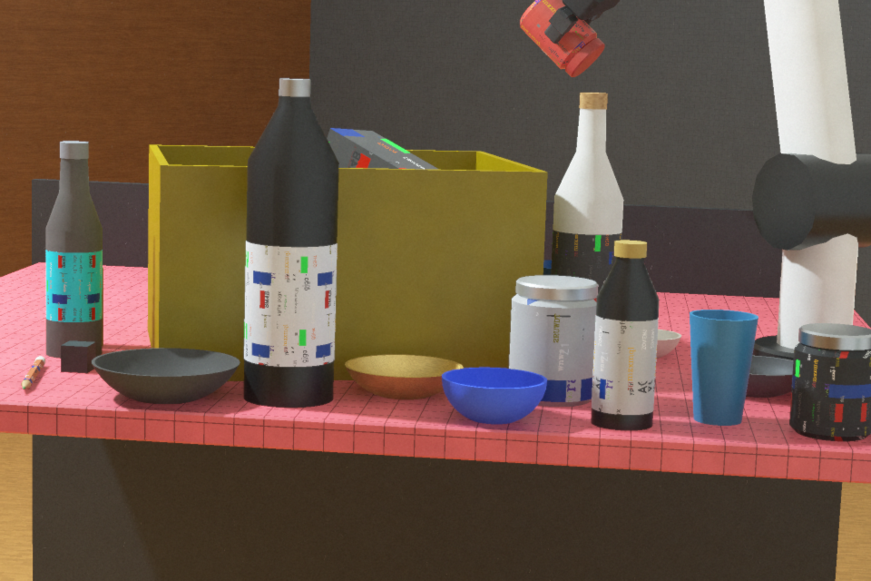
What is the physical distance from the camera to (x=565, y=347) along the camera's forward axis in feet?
5.381

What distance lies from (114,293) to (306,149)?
2.495 ft

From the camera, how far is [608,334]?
5.104 feet

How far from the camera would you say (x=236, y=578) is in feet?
8.451

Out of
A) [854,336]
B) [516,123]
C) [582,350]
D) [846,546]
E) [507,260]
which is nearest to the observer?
[854,336]

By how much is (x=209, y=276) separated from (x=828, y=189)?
2.135 feet

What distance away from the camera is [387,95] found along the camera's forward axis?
20.196 feet

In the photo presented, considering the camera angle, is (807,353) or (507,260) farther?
(507,260)

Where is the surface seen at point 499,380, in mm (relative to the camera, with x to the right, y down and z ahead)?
(62, 88, 1631)

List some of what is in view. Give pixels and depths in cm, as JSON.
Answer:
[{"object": "bowl", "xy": [165, 366], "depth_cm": 169.3}]

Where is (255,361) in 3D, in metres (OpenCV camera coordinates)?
(-0.173, 0.068, 1.615)

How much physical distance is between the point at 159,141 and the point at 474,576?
3523mm

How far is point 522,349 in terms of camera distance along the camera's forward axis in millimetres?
1656

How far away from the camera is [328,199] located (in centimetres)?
159.9

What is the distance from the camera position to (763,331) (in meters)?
2.135

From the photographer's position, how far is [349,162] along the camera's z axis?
186.7cm

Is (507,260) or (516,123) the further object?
(516,123)

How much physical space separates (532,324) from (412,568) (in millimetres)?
988
